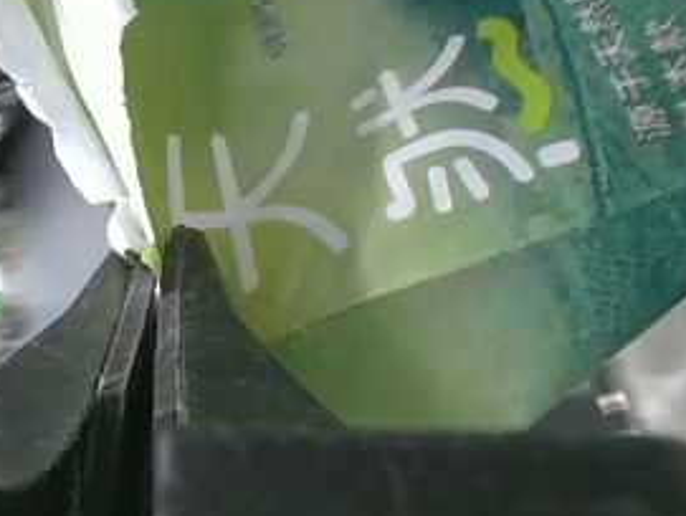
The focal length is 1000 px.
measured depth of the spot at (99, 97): 5.5 inches.
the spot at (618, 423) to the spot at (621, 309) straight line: 6.3 inches.
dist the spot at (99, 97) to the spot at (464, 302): 2.4 inches.
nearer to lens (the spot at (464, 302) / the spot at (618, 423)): The spot at (464, 302).
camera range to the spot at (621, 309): 6.0 inches.
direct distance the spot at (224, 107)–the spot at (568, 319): 2.4 inches.
